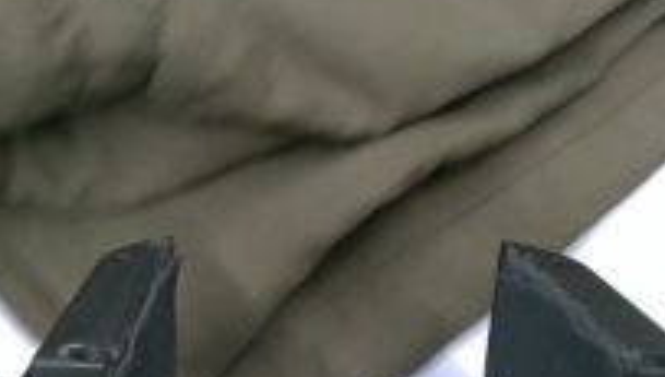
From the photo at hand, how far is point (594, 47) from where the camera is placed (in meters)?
0.15

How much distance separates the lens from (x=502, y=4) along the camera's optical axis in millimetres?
149

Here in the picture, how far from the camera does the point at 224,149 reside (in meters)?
0.14

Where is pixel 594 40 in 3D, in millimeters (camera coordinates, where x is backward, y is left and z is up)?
(-149, -51, 29)

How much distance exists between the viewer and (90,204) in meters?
0.13

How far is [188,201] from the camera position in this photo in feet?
0.44

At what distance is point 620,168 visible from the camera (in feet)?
0.43

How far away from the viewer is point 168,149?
0.14 metres

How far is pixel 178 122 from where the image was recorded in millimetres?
137

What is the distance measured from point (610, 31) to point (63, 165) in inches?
4.37

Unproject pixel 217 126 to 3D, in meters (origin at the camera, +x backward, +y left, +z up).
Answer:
(-0.137, 0.022, 0.012)

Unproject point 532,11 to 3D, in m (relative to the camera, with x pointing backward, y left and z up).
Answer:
(-0.146, -0.038, 0.034)

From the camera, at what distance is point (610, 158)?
0.13 metres
